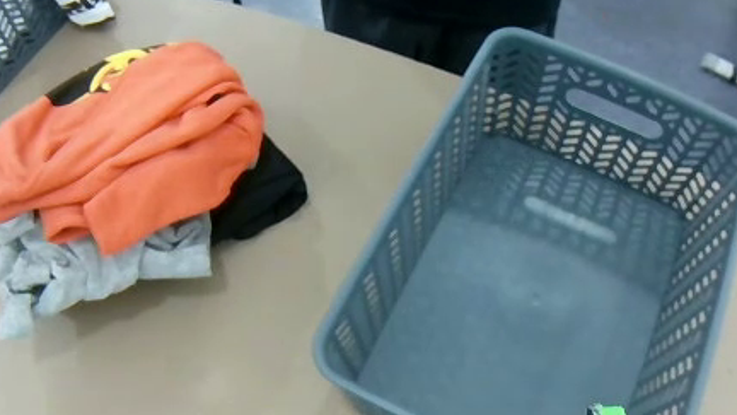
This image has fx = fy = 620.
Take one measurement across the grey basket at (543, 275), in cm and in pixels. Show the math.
True size ~ 22.1 cm
Edge pixels: (396, 197), (713, 342)
Size in the image = sqrt((713 - 396)**2 + (342 - 197)**2) = 349 px
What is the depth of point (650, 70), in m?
1.780
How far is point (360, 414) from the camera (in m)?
0.455
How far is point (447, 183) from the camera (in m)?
0.493
